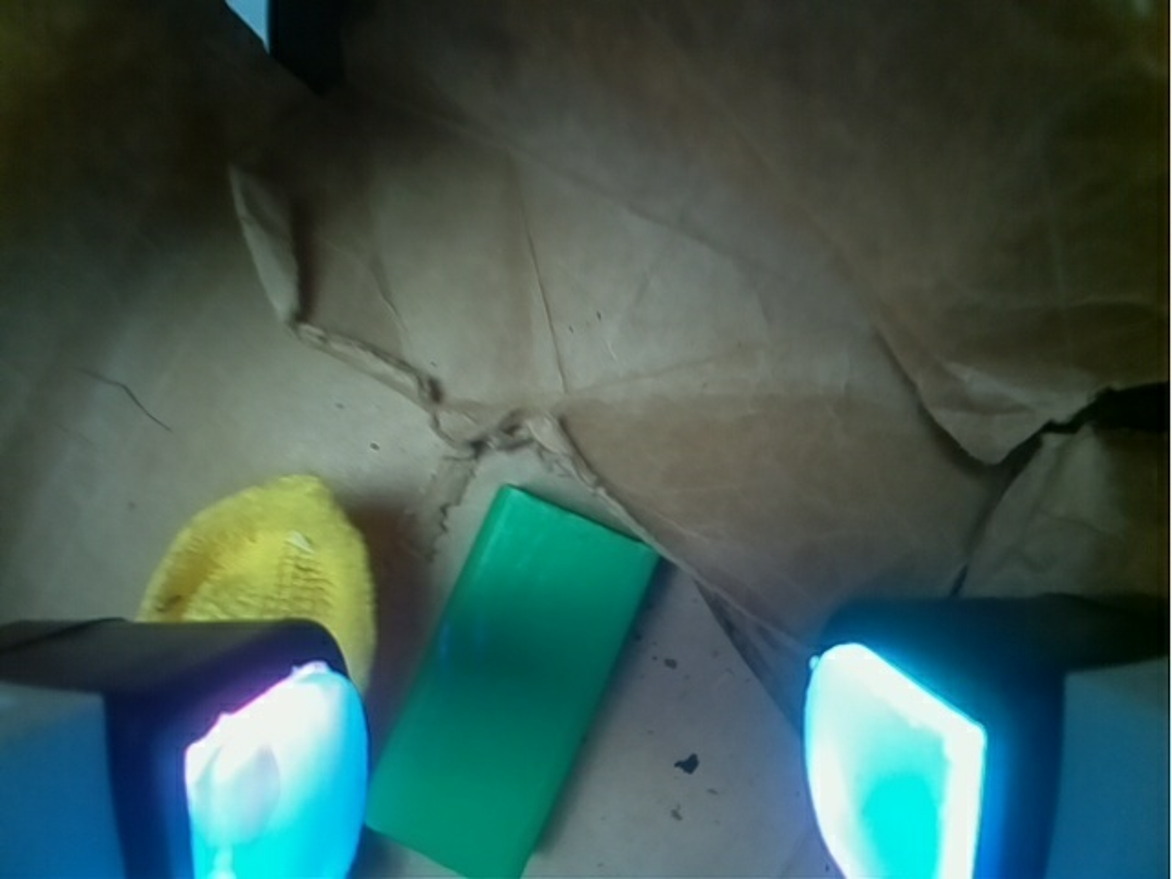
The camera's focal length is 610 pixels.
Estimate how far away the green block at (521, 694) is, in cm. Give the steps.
True size: about 2.9 cm
Edges: (427, 654), (588, 724)
Size in pixels = sqrt((588 - 427)^2 + (724 - 654)^2) = 176 px
Distance = focal length * true size / size in pixels = 610 * 2.9 / 176 = 10.1 cm
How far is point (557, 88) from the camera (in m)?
0.11
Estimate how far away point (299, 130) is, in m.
0.12
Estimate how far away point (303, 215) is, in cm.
11.2
